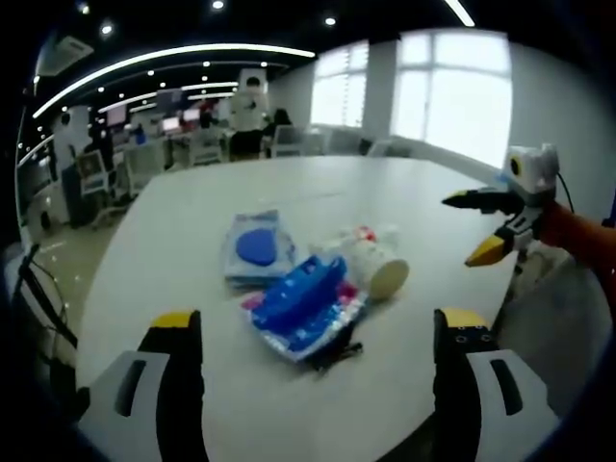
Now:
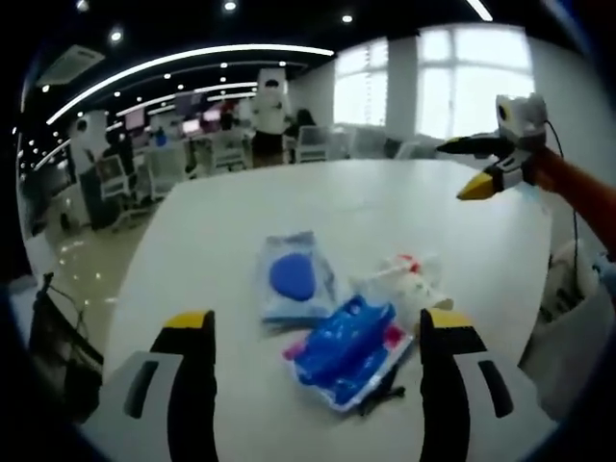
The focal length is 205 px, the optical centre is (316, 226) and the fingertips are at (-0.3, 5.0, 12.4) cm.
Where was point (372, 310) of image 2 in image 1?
[326, 267]
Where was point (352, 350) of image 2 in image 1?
[305, 302]
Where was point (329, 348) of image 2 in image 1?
[284, 300]
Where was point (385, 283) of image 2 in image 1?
[342, 249]
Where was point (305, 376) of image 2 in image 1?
[259, 321]
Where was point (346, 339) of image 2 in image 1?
[300, 289]
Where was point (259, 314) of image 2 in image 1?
[224, 277]
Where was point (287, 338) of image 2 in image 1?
[248, 295]
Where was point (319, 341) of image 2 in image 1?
[275, 294]
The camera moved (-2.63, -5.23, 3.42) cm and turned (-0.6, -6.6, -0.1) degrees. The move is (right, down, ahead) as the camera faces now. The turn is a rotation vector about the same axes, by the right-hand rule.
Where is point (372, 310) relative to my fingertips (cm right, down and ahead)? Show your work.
In image 1: (326, 267)
Lens distortion: too large to triangulate
Depth: about 22.4 cm
Right of the camera: about 6.8 cm
Down from the camera: about 10.0 cm
Offset = (right, down, depth) - fingertips = (6.8, 10.0, 22.4) - (-0.3, 5.0, 12.4) = (7.1, 5.0, 10.0) cm
Would the fingertips close on that exact spot? no
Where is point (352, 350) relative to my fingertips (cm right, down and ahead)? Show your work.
In image 1: (305, 302)
Lens distortion: too large to triangulate
Depth: about 18.5 cm
Right of the camera: about 3.9 cm
Down from the camera: about 13.1 cm
Offset = (right, down, depth) - fingertips = (3.9, 13.1, 18.5) - (-0.3, 5.0, 12.4) = (4.2, 8.1, 6.1) cm
Would the fingertips close on that exact spot? no
